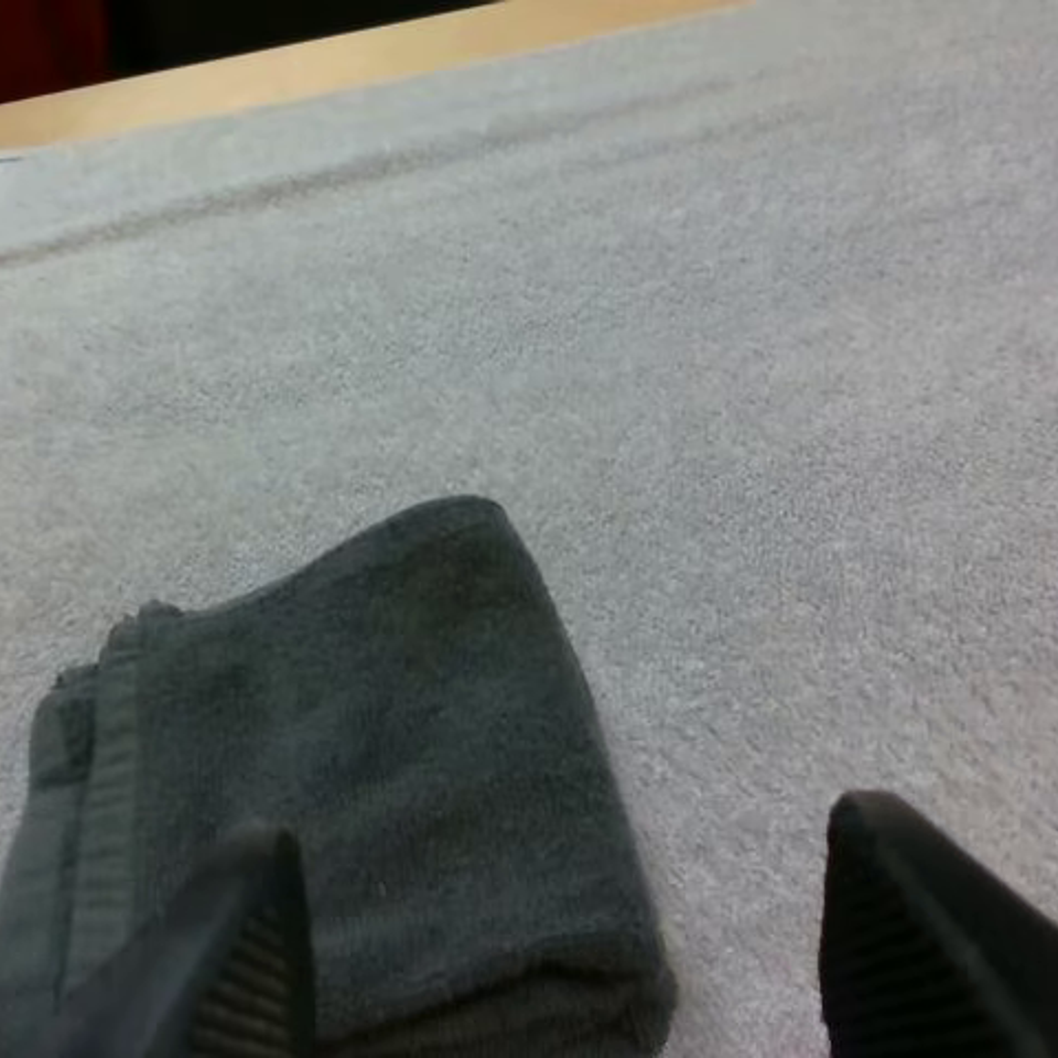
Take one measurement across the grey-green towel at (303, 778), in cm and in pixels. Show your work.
Physical size ≈ 14.1 cm
Edge pixels: (31, 778), (611, 778)
Size in the image = 611 - 31 = 580 px
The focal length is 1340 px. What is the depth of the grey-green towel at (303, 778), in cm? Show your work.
Depth = focal length · physical size / size in the image = 1340 · 14.1 / 580 = 32.6 cm
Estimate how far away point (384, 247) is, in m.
0.464
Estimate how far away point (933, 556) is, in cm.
36.9
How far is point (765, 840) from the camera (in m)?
0.317
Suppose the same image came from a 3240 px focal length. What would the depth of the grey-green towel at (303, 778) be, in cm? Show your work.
Depth = focal length · physical size / size in the image = 3240 · 14.1 / 580 = 78.8 cm
